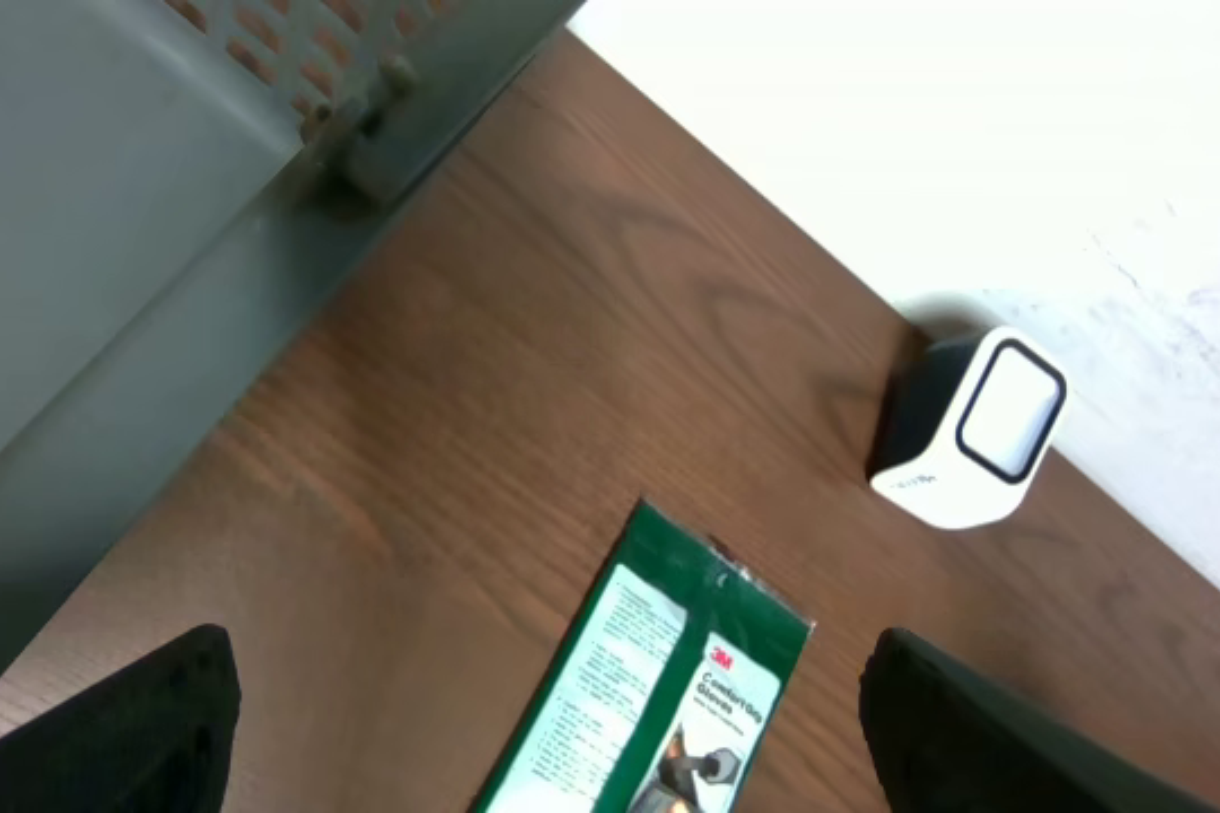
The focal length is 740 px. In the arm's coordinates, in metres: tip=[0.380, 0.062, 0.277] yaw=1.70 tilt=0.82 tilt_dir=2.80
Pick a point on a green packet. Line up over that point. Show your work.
Green packet: pixel (656, 696)
Spot straight below the gripper: (283, 616)
Gap right in the image ≈ 0.197 m
Gap up in the image ≈ -0.041 m
Image right, in the arm's axes = (cos(yaw), sin(yaw)) = (cos(1.70), sin(1.70)) = (-0.129, 0.992)
Image up, in the arm's axes = (-sin(yaw), cos(yaw)) = (-0.992, -0.129)
Move = gap right × image right + gap up × image up = 0.197 × (-0.129, 0.992) + (-0.041) × (-0.992, -0.129) = (0.015, 0.201) m
Target = tip + move = (0.380, 0.062) + (0.015, 0.201) = (0.395, 0.263) m
Length of the move = √(0.015² + 0.201²) = 0.202 m
Lined up already (within 0.02 m)? 0.202 ≥ 0.02, so no
